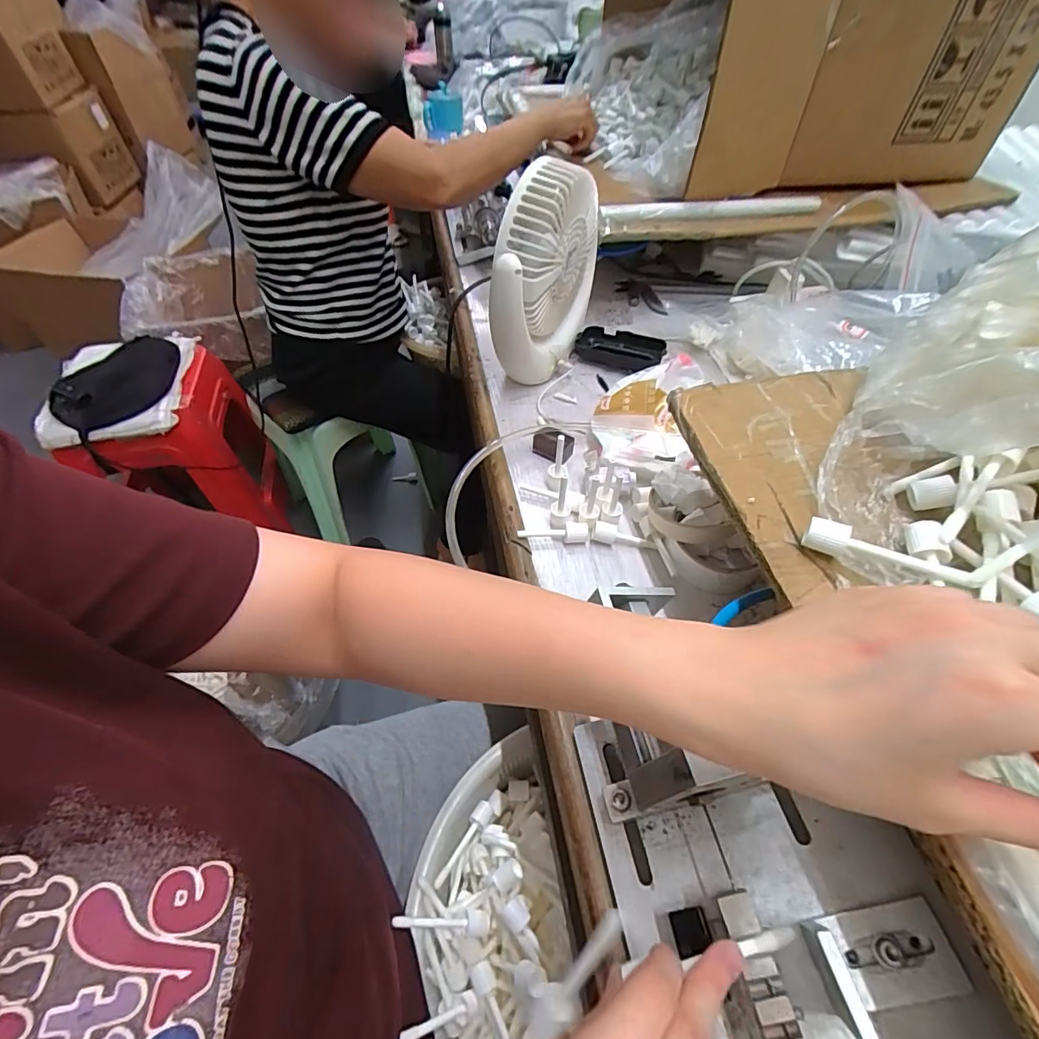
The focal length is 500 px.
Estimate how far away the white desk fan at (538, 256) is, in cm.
56.0
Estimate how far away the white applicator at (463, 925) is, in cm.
41.9
